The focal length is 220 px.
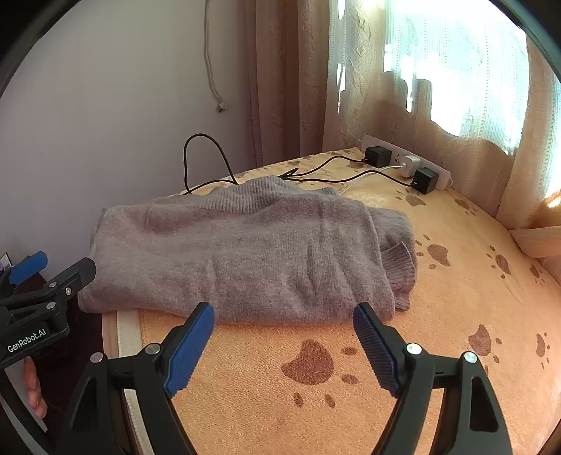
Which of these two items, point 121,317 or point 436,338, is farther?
point 121,317

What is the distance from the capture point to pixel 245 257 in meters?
0.205

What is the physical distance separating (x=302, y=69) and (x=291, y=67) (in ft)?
0.323

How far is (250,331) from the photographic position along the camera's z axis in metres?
0.182

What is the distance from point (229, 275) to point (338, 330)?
110 mm

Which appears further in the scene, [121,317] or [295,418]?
[121,317]

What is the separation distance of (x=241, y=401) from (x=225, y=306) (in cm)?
8.4

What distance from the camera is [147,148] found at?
2.450 feet

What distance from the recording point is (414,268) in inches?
7.49

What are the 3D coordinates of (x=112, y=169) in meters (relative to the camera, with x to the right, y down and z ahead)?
(-0.773, -0.352, 0.699)

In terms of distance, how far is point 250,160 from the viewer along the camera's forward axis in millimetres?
1045

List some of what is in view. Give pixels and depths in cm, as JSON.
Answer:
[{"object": "orange paw-print towel", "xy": [351, 385], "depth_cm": 14.2}]

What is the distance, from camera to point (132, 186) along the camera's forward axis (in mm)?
806

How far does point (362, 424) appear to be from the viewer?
115mm

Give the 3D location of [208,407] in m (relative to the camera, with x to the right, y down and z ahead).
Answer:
(-0.059, 0.126, 0.127)

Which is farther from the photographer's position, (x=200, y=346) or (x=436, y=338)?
(x=436, y=338)

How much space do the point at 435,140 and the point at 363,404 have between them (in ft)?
1.790

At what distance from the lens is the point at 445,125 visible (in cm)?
32.8
